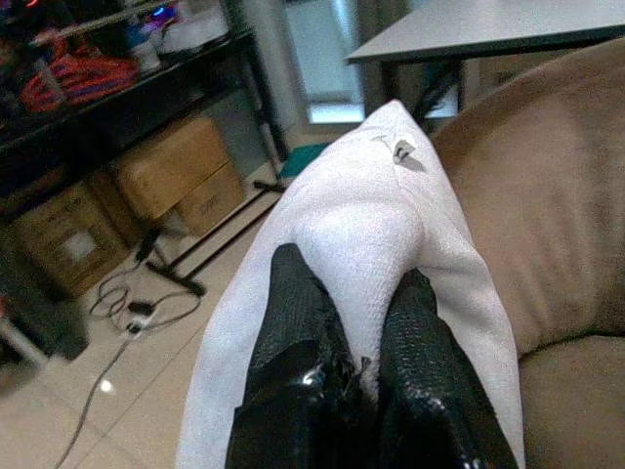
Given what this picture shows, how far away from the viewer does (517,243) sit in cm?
47.2

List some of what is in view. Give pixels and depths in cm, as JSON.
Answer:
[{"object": "white pillow", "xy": [381, 225], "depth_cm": 6.9}]

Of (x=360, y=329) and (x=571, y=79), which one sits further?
(x=571, y=79)

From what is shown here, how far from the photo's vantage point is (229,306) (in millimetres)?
115

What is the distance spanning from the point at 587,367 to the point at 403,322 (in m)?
0.58

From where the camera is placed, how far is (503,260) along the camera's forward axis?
0.47m

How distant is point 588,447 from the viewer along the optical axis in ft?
1.43

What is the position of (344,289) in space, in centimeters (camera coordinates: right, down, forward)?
(0.5, 1.0, 6.5)

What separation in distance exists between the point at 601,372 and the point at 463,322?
1.721ft

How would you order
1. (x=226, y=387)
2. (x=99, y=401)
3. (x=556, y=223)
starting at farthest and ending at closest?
(x=99, y=401) → (x=556, y=223) → (x=226, y=387)

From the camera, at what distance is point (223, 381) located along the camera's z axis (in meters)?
0.11

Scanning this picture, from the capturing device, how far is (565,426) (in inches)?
18.01

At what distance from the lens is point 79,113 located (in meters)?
1.15

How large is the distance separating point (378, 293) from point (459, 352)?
14mm

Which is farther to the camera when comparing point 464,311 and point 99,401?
point 99,401

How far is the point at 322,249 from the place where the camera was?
0.07m

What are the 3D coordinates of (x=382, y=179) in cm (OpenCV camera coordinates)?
(2.0, -1.5, 11.7)

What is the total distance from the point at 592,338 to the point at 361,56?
0.61 meters
